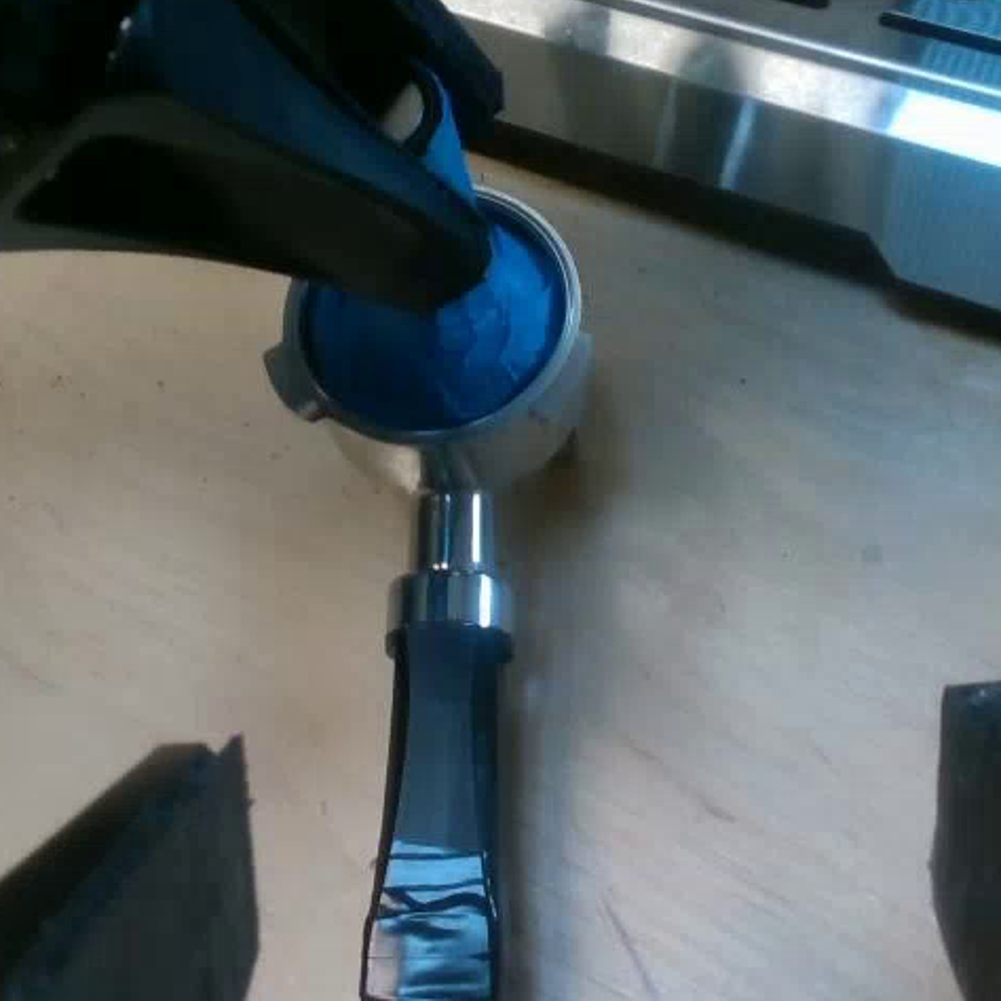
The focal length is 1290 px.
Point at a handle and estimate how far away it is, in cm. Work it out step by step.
Position in the image: (429, 942)
Edges: (384, 810), (494, 813)
Size in pixels = sqrt((494 - 384)^2 + (813 - 810)^2) = 110 px
Physical size: about 2.1 cm
Depth = focal length * physical size / size in pixels = 1290 * 2.1 / 110 = 24.6 cm
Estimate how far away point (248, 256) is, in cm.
19.9
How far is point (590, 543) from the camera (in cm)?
30.0
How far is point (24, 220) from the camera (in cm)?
17.4
